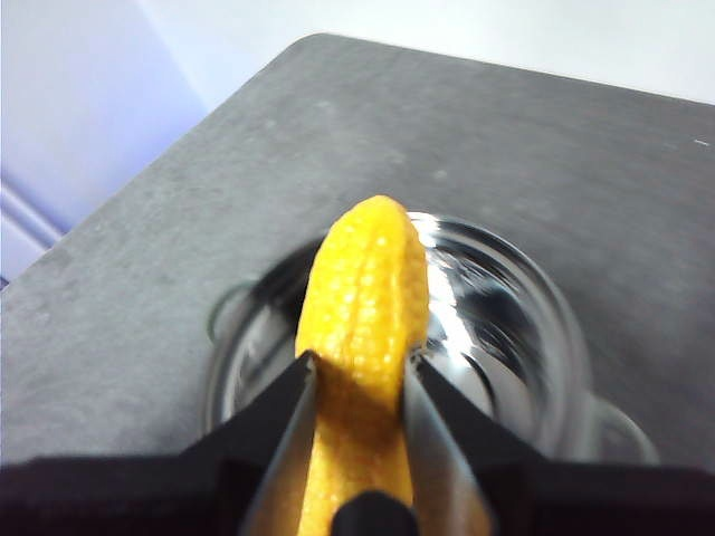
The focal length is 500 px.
From the camera, how far is pixel (x=181, y=242)? Reply in plain English. About 63.0 cm from the camera.
Is pixel (x=393, y=122) further back in the scene than pixel (x=387, y=222)? Return a boolean. True
Range to pixel (x=416, y=60)? Reply in plain English. 70.9 cm or so.
How far does the camera sit from pixel (x=493, y=217)? Reply in plain English. The depth is 51.0 cm.
What distance separates pixel (x=477, y=509) from the camera? Reply in plain English. It's about 7.6 cm away.
Is pixel (x=270, y=106) less than 100 cm away from where the picture was taken? Return a boolean. True
